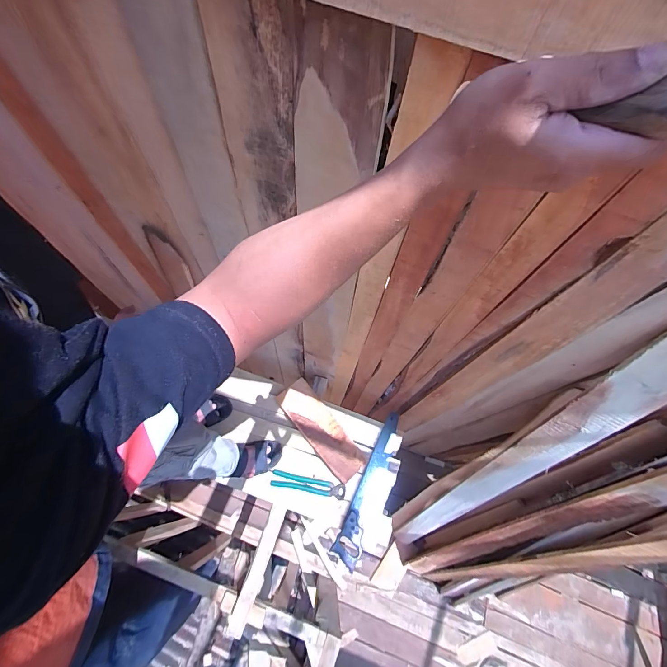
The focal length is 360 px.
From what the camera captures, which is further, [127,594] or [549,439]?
[127,594]

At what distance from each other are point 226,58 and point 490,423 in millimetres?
1157

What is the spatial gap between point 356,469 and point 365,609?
100.6cm

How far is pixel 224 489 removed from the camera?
191.1cm

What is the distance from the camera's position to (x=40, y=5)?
1.443ft

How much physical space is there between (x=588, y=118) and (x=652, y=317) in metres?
0.481

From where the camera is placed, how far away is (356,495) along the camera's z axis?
1179 millimetres

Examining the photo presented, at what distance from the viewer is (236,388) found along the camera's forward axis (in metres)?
1.287

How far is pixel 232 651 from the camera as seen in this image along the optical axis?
2006mm

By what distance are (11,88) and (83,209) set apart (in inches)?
12.20

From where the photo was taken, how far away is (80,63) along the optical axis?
1.640 ft

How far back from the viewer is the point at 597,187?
0.385 m

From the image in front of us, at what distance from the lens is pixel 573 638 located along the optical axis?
1.729m

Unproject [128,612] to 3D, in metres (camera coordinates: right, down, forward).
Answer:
(-0.598, 0.815, 1.047)

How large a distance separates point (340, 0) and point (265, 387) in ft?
3.711

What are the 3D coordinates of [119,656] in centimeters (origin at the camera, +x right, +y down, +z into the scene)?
(-57.0, 86.1, 95.7)

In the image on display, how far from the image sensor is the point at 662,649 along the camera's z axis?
5.545 ft

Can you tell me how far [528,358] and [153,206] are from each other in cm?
84.1

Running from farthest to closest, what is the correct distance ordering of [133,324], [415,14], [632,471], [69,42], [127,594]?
[127,594], [632,471], [69,42], [415,14], [133,324]

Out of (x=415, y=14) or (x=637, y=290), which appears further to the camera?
(x=637, y=290)

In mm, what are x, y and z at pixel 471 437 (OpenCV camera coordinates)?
(532, 403, 1389)

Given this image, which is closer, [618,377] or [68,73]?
[68,73]

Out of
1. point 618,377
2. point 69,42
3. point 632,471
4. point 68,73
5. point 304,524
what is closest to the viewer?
point 69,42
